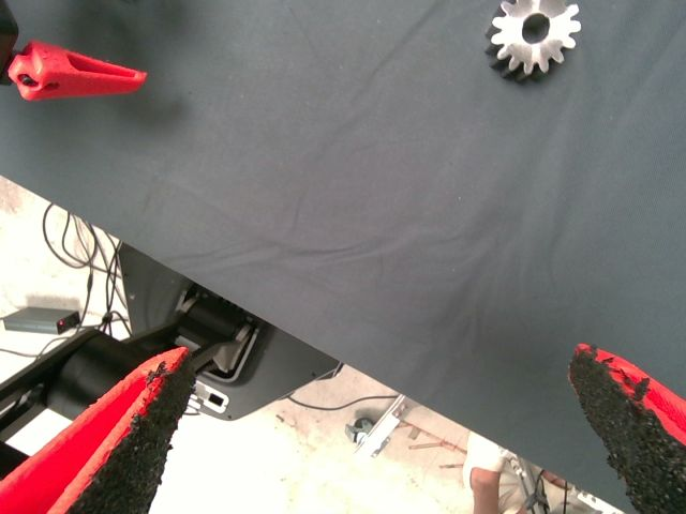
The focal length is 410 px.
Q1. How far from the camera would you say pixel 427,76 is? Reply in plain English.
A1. The distance from the camera to pixel 427,76 comes out to 289mm.

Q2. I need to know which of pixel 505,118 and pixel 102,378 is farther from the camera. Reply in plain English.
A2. Of the pair pixel 505,118 and pixel 102,378, the one farther out is pixel 102,378.

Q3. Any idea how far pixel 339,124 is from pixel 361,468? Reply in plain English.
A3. Between pixel 339,124 and pixel 361,468, the distance is 1309mm.

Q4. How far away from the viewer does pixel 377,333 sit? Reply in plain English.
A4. Pixel 377,333 lies at roughly 342mm from the camera.

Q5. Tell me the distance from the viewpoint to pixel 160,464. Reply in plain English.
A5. Measured from the camera, pixel 160,464 is 82mm away.

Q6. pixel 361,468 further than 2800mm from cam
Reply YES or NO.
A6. NO.

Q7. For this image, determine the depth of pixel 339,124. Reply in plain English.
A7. In this image, the depth of pixel 339,124 is roughly 307mm.

